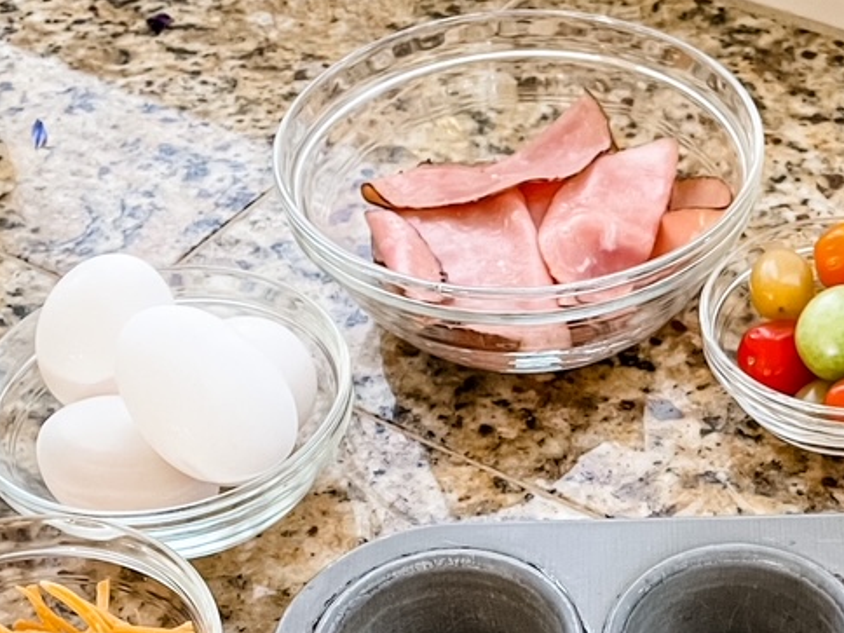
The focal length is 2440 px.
[INFO] distance from camera to the glass bowl @ (496, 119): 85.6 cm
[INFO] distance from camera to the surface at (616, 555): 67.2 cm
[INFO] distance from camera to the pink ham slice @ (508, 170): 78.6 cm
[INFO] distance from camera to the surface at (825, 82): 87.8 cm
[INFO] distance from camera to the surface at (489, 67): 86.0 cm
[INFO] distance from camera to the surface at (567, 356): 74.9 cm
